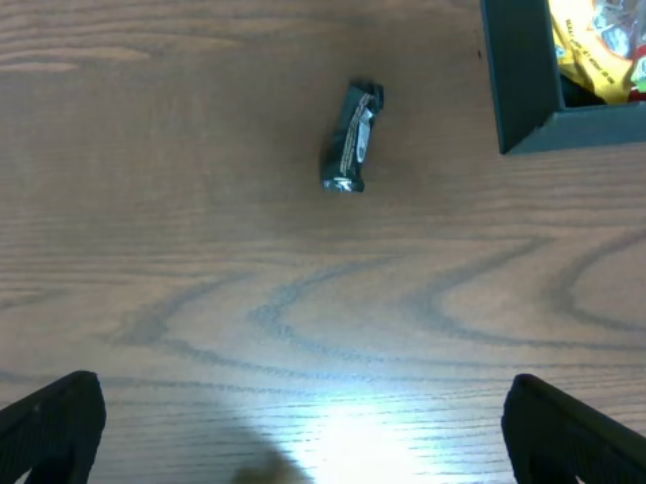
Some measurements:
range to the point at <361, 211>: 12.8 in
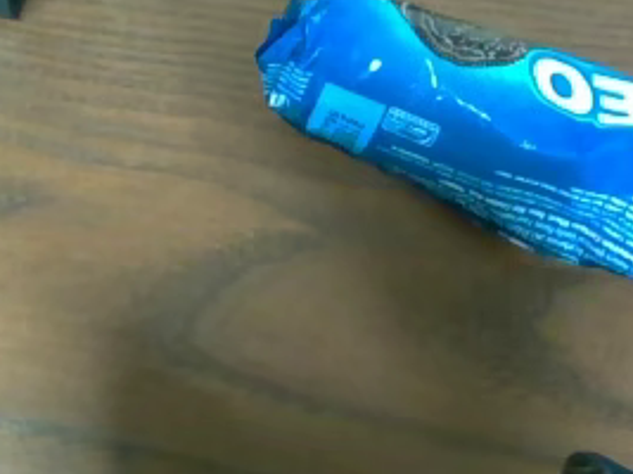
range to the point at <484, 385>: 8.6 in
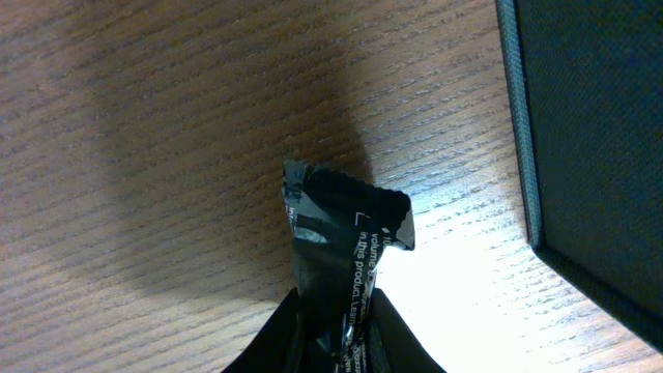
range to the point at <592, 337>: 4.4 in
